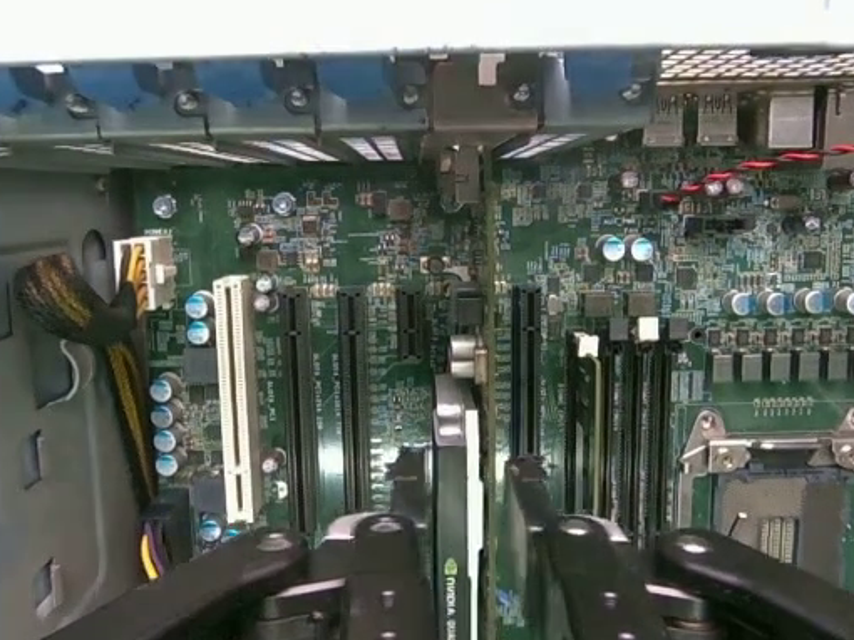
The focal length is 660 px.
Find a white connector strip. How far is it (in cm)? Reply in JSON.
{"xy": [235, 334], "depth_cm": 22.3}
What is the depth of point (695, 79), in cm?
19.1
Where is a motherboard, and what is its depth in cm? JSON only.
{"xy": [670, 330], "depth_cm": 22.4}
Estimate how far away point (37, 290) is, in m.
0.163
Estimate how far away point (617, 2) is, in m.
0.079
